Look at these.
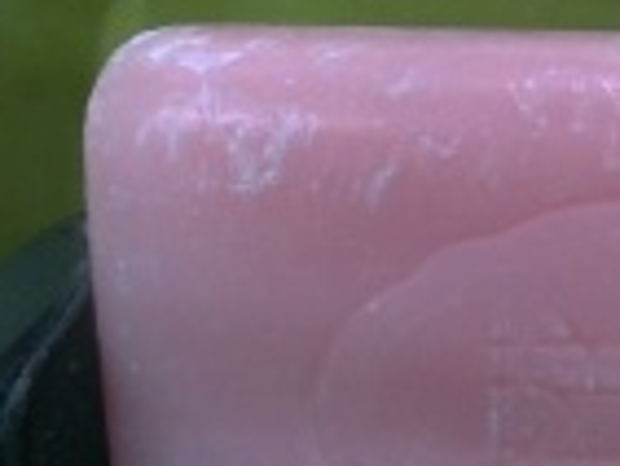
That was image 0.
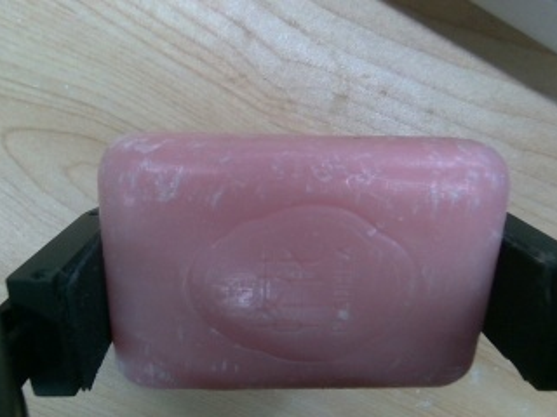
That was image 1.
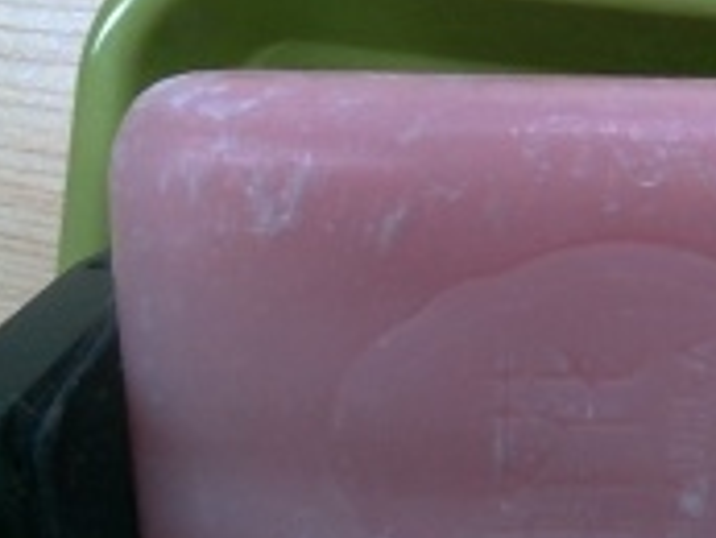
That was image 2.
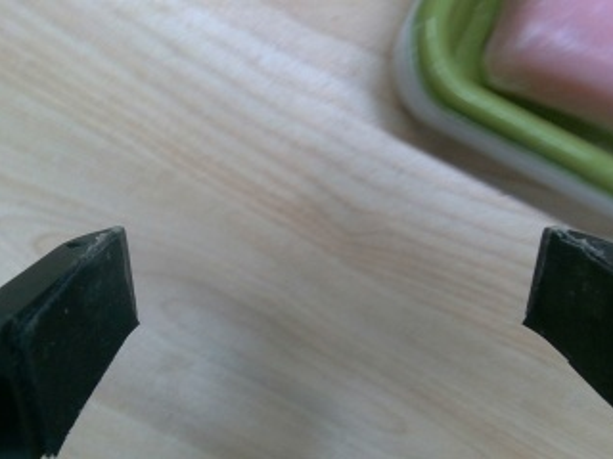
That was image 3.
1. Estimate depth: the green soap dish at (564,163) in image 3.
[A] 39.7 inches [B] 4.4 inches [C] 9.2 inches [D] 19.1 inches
B
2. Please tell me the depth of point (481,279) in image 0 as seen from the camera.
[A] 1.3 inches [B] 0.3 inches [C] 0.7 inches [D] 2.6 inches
D
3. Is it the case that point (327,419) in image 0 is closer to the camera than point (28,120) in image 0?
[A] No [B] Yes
B
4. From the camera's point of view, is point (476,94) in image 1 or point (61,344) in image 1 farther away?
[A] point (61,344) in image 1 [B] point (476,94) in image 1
B
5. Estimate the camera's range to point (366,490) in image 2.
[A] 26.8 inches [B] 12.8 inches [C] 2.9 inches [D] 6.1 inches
C
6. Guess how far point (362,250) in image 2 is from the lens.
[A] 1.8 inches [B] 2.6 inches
B
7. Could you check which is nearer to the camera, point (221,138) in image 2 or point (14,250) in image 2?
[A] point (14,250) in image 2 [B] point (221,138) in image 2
B
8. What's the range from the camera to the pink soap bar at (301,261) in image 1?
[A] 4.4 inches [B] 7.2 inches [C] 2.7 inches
C
